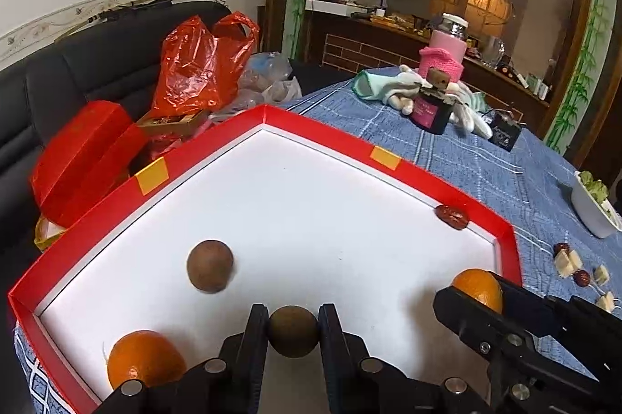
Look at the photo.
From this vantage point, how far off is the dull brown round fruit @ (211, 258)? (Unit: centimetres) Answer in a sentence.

Along the camera's viewing axis, the dull brown round fruit @ (211, 258) is 13.0 cm out.

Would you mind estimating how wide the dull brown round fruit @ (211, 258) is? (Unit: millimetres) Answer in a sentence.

A grasp on the dull brown round fruit @ (211, 258) requires a jaw opening of about 23 mm.

